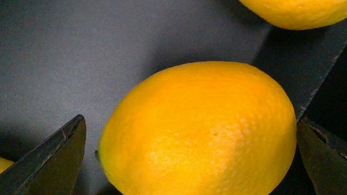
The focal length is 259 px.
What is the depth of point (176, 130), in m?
0.088
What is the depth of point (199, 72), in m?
0.102
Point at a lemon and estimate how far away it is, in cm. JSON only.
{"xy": [200, 137], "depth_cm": 8.7}
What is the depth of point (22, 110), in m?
0.153
